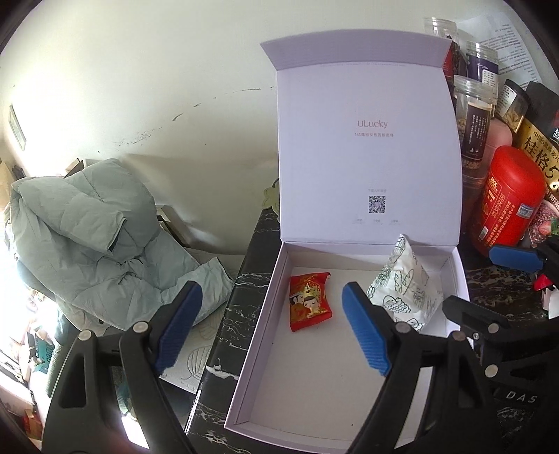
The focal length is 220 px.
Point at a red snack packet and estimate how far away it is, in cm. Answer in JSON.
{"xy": [309, 302], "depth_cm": 22.5}
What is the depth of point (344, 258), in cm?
25.4
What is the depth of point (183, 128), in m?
0.448
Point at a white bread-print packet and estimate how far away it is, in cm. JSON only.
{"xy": [405, 286], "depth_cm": 17.3}
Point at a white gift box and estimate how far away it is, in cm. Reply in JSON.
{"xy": [266, 353], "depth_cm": 20.9}
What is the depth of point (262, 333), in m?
0.203
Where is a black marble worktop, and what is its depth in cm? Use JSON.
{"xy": [241, 297], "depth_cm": 28.7}
